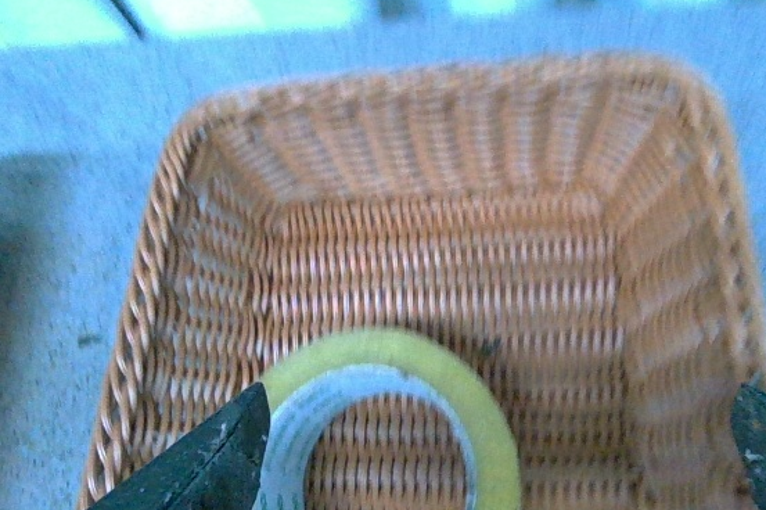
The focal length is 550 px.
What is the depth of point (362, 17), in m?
0.357
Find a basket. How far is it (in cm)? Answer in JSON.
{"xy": [536, 215], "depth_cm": 27.6}
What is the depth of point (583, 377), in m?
0.244
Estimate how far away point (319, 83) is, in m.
0.252
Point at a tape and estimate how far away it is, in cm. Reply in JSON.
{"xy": [346, 367], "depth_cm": 20.4}
